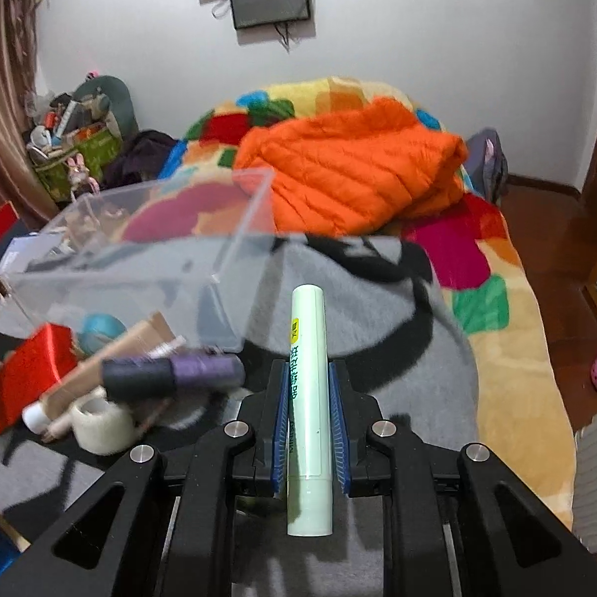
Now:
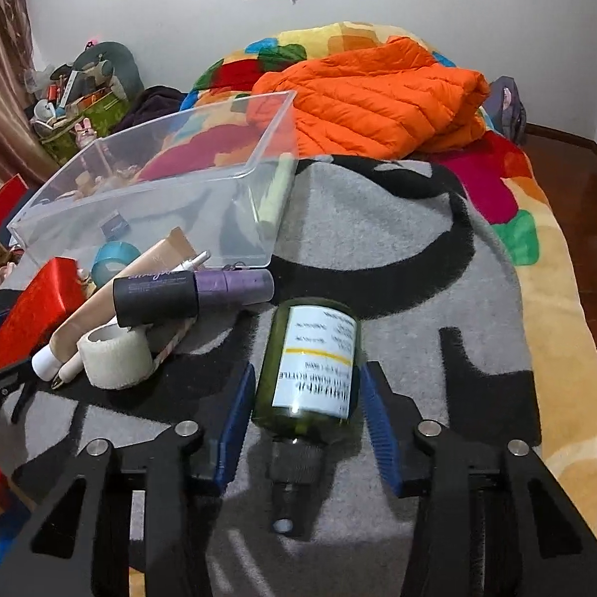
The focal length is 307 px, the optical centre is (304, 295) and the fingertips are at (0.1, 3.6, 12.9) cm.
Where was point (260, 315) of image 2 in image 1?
[229, 396]
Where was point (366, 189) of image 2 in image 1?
[334, 274]
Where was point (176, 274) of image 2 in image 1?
[156, 360]
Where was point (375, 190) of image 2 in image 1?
[341, 276]
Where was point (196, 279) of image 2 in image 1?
[174, 366]
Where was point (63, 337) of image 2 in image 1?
[54, 399]
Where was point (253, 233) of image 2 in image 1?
[226, 318]
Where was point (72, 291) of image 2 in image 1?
[64, 359]
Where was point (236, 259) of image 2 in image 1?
[210, 340]
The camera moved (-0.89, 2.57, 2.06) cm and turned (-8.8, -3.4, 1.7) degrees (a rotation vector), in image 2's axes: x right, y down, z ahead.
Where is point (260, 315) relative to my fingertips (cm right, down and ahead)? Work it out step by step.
Same point in image 1: (229, 396)
Lens distortion: too large to triangulate
Depth by eye ≈ 17.5 cm
Right of the camera = (x - centre x) × depth / focal length = (260 - 304) × 17.5 / 307 = -2.5 cm
Down from the camera = (y - centre y) × depth / focal length = (315 - 295) × 17.5 / 307 = 1.1 cm
Offset = (right, down, depth) - fingertips = (-2.5, 1.1, 17.5) - (0.1, 3.6, 12.9) = (-2.6, -2.5, 4.6) cm
Between the fingers? no
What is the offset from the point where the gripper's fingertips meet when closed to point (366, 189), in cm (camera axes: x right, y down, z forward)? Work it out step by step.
Same point in image 1: (334, 274)
Lens distortion: too large to triangulate
Depth by eye ≈ 21.9 cm
Right of the camera ≈ 4.7 cm
Down from the camera ≈ -8.0 cm
Offset = (right, down, depth) - fingertips = (4.7, -8.0, 21.9) - (0.1, 3.6, 12.9) = (4.6, -11.6, 9.0) cm
Between the fingers? no
